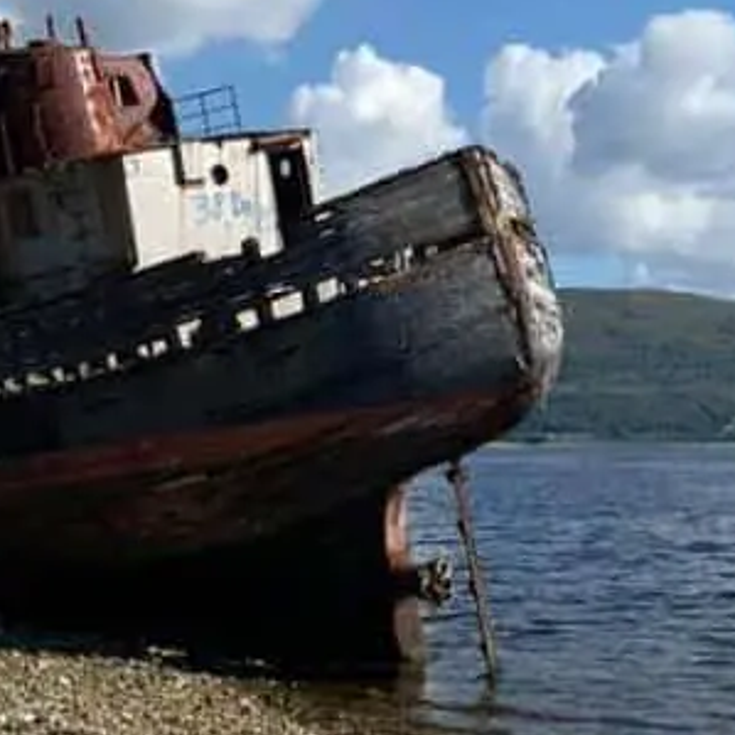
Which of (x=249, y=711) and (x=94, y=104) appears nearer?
(x=249, y=711)

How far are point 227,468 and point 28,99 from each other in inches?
279

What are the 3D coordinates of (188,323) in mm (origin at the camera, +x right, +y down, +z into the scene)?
(-2340, -581, 22616)

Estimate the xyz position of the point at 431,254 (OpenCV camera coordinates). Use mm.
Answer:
(818, -1453, 22191)

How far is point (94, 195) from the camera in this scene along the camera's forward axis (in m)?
24.6

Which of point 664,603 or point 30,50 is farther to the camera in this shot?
point 664,603

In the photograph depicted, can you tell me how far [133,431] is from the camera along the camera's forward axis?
76.0 ft

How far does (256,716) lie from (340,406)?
4.70 metres

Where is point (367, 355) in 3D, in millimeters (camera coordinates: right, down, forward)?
(-1, -160, 21995)

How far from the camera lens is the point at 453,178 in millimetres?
22182

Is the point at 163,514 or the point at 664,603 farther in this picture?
the point at 664,603

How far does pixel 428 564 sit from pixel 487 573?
60.2 ft

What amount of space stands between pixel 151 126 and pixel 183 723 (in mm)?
12581

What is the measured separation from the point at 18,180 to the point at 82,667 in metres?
7.66

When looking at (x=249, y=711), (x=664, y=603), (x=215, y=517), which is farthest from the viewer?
(x=664, y=603)

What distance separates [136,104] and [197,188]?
351 centimetres

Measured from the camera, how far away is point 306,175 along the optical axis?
2669cm

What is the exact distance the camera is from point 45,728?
16.9 metres

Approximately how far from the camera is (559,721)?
70.2 feet

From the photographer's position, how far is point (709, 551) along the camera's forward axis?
2013 inches

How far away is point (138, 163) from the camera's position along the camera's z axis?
24313 millimetres

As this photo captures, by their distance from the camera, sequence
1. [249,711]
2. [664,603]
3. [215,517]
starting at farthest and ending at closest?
[664,603]
[215,517]
[249,711]

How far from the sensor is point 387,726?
1985 cm
